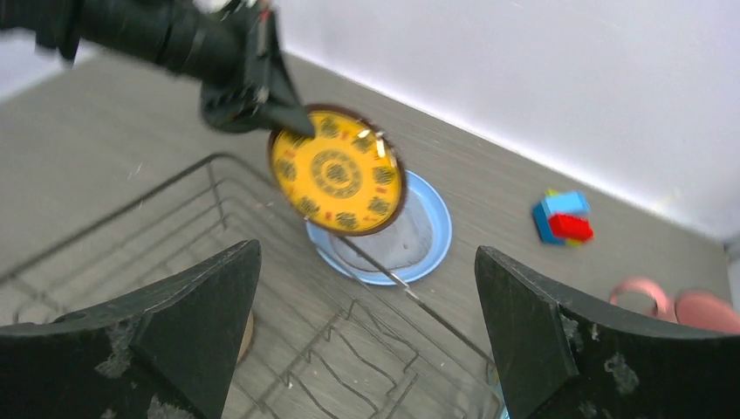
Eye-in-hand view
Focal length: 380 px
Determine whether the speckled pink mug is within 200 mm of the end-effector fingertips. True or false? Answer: False
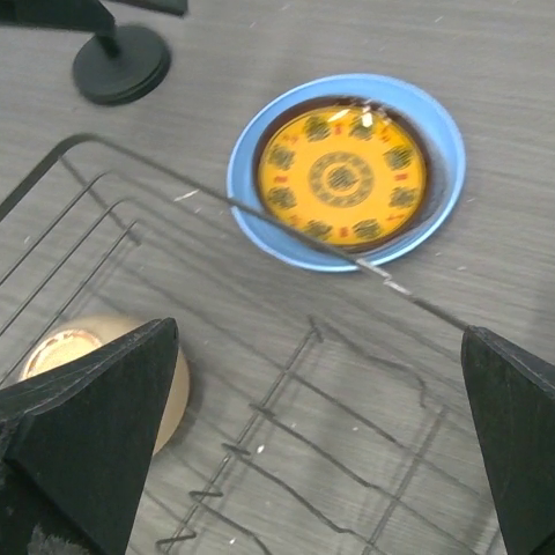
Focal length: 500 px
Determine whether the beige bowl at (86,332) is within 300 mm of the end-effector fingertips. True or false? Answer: True
